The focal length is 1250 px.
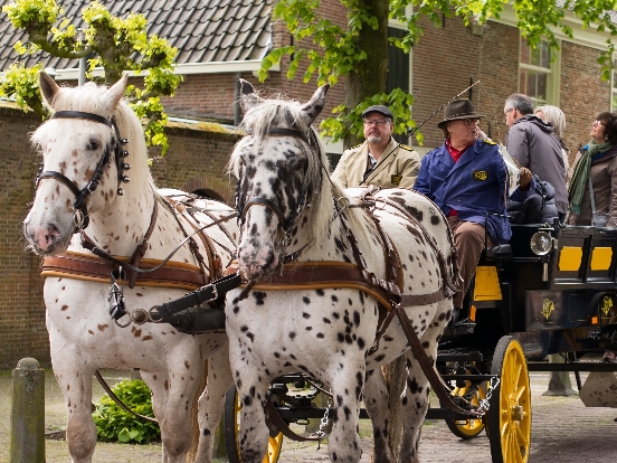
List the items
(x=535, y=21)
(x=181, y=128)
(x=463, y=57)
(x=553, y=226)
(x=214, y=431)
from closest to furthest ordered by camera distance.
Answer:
(x=214, y=431) → (x=553, y=226) → (x=535, y=21) → (x=181, y=128) → (x=463, y=57)

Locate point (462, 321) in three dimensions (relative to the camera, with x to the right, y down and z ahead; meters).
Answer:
(1.05, 0.62, 8.54)

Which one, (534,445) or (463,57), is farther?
(463,57)

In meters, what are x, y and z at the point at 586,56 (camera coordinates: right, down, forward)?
(6.54, -4.12, 29.20)

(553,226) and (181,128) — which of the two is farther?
(181,128)

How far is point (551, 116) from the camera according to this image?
10315 mm

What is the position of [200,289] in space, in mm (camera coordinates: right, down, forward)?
(-543, 290, 6362)

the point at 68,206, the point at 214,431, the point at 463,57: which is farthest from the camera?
the point at 463,57

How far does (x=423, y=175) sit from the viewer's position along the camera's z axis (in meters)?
8.61

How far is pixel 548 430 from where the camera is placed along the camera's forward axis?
11.6 metres

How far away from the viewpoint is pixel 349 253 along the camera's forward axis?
646cm

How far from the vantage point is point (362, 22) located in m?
13.6

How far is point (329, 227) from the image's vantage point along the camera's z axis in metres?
6.42

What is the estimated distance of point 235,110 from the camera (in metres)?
19.7

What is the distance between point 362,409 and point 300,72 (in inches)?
386

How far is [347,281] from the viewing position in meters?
6.30

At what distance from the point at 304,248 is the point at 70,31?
6.00 meters

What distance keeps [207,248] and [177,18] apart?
14876 mm

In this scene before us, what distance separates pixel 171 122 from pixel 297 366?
40.5 ft

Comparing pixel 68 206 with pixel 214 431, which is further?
pixel 214 431

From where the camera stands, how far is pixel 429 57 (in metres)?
24.0

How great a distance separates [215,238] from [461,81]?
18222 millimetres

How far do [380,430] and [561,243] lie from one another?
2.15m
